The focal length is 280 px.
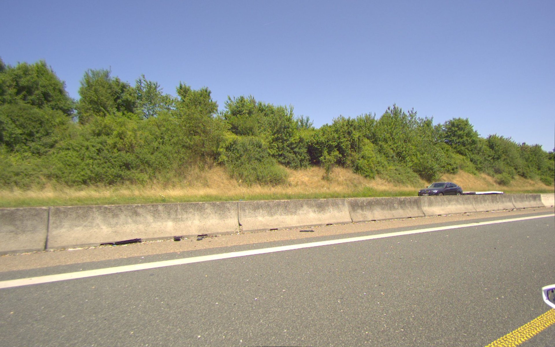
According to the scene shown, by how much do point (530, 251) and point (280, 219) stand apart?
5.71m

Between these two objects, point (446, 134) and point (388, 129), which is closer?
point (388, 129)

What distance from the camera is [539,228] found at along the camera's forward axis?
28.0 feet

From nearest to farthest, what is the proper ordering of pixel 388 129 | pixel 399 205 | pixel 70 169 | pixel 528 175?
1. pixel 399 205
2. pixel 70 169
3. pixel 388 129
4. pixel 528 175

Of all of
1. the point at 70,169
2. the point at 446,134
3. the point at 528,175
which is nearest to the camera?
the point at 70,169

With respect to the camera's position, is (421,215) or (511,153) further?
(511,153)

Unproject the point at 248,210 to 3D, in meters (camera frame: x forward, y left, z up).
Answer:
(7.76, 0.84, -0.91)

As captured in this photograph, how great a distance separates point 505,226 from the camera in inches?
353

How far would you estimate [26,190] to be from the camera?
20926 millimetres

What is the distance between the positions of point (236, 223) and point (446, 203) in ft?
33.0

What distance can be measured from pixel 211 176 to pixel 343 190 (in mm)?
14889

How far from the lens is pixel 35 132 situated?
79.1 feet

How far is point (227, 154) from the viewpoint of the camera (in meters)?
32.5

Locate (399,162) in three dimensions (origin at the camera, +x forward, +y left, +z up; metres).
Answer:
(49.03, -20.66, 2.22)

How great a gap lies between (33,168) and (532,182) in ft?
309

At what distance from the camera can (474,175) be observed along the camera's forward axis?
62.2 m

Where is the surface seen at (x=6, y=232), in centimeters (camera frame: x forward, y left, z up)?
(528, 507, -101)

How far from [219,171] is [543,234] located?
1064 inches

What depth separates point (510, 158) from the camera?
7137 cm

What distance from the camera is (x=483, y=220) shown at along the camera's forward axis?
1025 cm

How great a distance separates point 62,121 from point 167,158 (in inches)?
399

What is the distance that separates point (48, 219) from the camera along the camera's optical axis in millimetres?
5617

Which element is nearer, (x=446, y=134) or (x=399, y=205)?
(x=399, y=205)
